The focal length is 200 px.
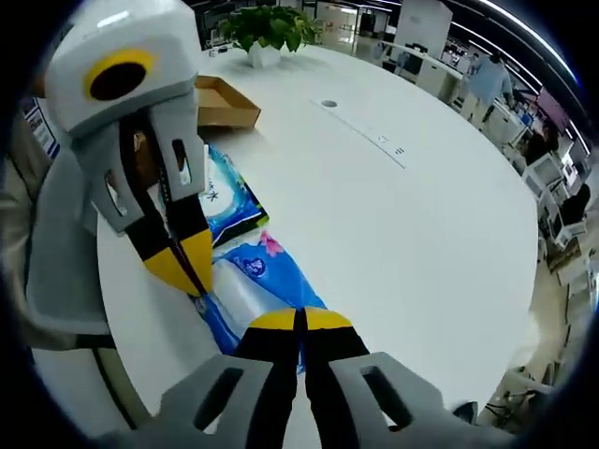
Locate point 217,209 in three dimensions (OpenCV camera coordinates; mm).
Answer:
(-100, -15, 223)

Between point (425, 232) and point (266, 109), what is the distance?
41.0 cm

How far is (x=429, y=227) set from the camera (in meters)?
0.257

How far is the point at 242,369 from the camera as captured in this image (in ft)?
0.164

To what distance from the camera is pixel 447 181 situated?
12.21 inches

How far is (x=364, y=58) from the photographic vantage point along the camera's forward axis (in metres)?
3.045

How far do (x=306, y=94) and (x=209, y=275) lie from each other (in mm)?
503

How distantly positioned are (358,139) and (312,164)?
0.122 metres

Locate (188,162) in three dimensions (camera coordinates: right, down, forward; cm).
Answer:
(-6.3, -3.3, 9.5)

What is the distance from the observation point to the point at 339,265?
22.8 cm

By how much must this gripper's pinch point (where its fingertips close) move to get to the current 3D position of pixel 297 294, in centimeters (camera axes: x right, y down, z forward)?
(-1.4, -0.3, 0.8)

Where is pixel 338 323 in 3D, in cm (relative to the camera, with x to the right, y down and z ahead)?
(1.8, 4.8, 8.3)

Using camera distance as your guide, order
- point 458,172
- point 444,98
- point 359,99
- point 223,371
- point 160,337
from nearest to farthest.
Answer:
point 223,371
point 160,337
point 458,172
point 359,99
point 444,98

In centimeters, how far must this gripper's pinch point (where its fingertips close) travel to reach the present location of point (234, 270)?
6.4

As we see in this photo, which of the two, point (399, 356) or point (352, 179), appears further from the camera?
point (352, 179)

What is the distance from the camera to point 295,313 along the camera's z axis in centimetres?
9.8

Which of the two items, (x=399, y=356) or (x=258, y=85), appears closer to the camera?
(x=399, y=356)

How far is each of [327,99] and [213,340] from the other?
1.788ft

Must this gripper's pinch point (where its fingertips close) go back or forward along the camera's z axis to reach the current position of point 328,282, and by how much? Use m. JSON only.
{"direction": "forward", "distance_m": 0.090}

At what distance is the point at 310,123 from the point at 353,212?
22.6 centimetres

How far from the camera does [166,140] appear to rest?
0.270 ft

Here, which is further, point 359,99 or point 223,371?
point 359,99

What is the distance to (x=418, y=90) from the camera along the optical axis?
585 millimetres

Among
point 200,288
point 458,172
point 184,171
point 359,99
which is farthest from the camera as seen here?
point 359,99

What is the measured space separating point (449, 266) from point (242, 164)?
0.364 metres

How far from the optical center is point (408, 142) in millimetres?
361

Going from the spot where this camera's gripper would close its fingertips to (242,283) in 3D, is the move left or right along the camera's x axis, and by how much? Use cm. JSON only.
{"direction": "left", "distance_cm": 5.3}
